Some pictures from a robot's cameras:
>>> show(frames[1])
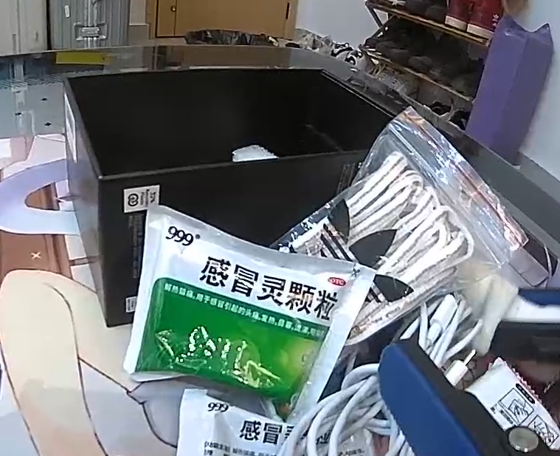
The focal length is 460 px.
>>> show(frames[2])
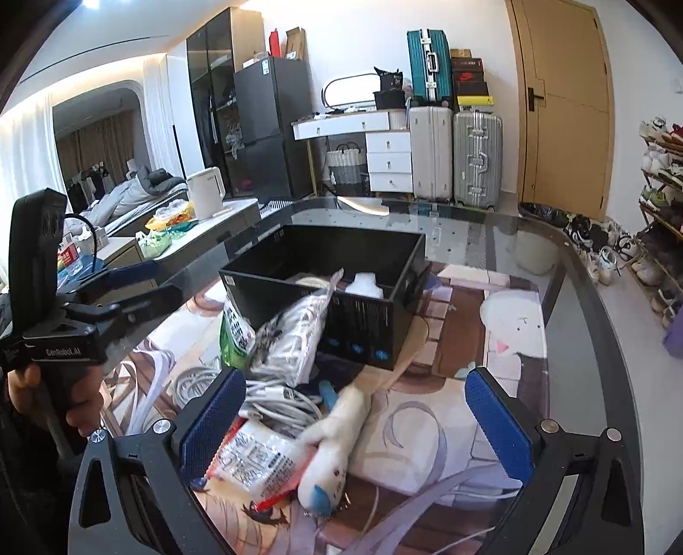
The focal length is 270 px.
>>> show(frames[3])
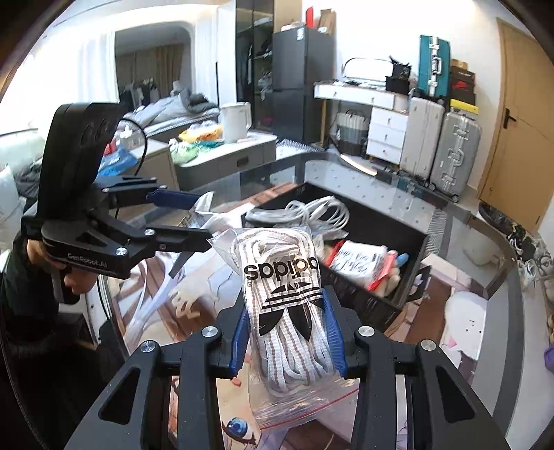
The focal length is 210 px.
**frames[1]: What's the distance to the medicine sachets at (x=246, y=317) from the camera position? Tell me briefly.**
About 0.15 m from the camera.

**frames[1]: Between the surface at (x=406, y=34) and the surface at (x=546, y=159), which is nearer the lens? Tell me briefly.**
The surface at (x=546, y=159).

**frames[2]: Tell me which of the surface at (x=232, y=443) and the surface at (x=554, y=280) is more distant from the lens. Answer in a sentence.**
I think the surface at (x=554, y=280).

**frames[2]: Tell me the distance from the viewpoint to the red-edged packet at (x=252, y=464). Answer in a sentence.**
The camera is 0.13 m from the red-edged packet at (x=252, y=464).

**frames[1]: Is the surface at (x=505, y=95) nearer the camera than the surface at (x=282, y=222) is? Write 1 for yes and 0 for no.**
0

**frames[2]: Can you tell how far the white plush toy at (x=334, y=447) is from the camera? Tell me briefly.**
About 0.13 m from the camera.

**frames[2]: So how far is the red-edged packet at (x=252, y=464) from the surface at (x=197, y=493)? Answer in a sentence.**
The distance is about 0.07 m.

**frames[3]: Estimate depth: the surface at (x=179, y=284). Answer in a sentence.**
I'd say 0.23 m.

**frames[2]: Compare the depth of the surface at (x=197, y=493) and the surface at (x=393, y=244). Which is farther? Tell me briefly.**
The surface at (x=393, y=244), by depth.

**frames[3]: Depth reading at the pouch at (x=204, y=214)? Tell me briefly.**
About 0.17 m from the camera.

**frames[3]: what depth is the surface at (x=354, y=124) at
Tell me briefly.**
Roughly 1.80 m from the viewpoint.

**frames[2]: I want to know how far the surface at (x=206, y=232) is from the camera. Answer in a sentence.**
The depth is 0.97 m.

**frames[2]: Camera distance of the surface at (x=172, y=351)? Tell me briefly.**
0.26 m, roughly.

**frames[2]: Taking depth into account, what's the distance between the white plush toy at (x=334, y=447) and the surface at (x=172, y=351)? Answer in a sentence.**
My estimate is 0.24 m.

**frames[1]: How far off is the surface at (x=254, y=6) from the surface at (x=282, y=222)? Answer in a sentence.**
It comes to 2.64 m.

